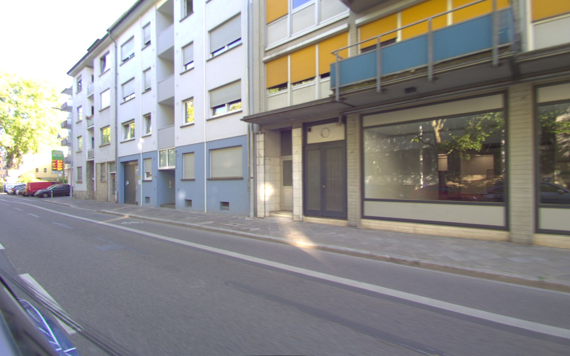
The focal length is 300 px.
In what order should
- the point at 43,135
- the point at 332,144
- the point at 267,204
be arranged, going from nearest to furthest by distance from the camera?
1. the point at 332,144
2. the point at 267,204
3. the point at 43,135

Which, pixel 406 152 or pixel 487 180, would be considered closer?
pixel 406 152

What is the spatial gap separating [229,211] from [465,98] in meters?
9.68

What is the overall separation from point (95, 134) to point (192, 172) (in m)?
15.6

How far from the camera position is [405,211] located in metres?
8.09

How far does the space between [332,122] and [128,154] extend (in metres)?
16.6

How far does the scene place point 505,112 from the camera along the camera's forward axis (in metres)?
7.07

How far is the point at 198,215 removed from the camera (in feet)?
45.2

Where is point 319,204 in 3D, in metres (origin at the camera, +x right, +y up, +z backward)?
(1.30, -0.91, -9.95)

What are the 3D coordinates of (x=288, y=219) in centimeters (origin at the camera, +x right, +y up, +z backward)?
(30, -155, -1097)

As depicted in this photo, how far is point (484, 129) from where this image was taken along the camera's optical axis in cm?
1155

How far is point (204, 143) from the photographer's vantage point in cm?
1431

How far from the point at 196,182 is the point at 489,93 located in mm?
12282

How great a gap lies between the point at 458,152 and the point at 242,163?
1446 centimetres

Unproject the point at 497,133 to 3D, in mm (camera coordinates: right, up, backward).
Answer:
(9243, 1780, -12634)

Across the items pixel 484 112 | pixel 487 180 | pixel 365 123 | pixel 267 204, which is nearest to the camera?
pixel 484 112

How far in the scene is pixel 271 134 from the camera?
11.8 m

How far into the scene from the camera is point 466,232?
23.4 feet

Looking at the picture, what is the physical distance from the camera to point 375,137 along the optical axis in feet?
31.4

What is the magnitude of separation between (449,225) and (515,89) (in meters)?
3.32

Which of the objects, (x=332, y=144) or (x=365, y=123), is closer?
(x=365, y=123)

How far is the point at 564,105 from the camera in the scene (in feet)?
21.0

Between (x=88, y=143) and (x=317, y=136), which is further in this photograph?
(x=88, y=143)
